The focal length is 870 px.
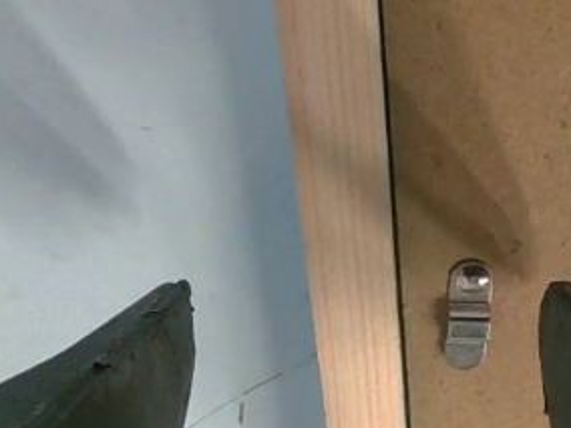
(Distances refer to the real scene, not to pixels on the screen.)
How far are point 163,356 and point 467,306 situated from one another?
5.8 centimetres

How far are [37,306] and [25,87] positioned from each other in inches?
1.82

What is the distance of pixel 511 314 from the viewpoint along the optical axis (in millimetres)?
160

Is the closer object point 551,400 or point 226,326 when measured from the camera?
point 551,400

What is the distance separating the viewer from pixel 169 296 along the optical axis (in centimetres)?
14.0

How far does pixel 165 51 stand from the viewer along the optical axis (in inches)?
5.75

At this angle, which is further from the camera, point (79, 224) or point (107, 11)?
point (79, 224)

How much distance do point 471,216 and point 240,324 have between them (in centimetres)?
5.3

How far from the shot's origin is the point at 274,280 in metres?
0.168

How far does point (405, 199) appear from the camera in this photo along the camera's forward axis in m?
0.148

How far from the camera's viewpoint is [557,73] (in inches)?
5.33

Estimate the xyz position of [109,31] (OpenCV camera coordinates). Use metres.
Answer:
(-0.028, -0.030, 0.145)

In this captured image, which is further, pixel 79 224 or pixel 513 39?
pixel 79 224

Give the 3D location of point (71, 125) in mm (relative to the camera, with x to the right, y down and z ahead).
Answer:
(-37, -15, 154)

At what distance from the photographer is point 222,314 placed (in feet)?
0.568

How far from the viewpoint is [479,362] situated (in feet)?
0.543

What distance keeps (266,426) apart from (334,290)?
53 mm

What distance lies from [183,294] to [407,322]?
0.043 m

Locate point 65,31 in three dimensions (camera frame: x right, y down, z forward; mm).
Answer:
(-36, -30, 145)

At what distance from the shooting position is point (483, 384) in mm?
169
